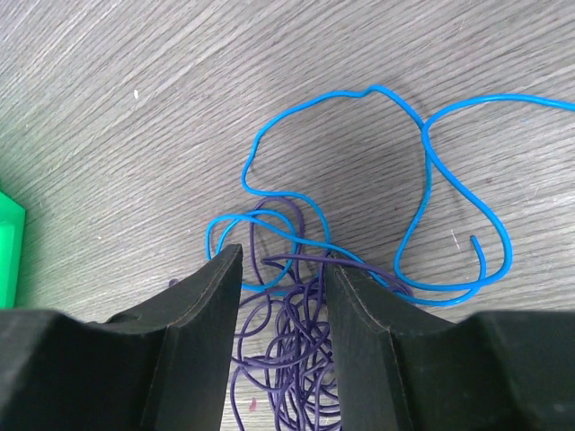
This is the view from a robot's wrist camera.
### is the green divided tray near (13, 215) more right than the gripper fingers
no

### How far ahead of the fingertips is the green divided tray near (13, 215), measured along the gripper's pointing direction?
62 millimetres

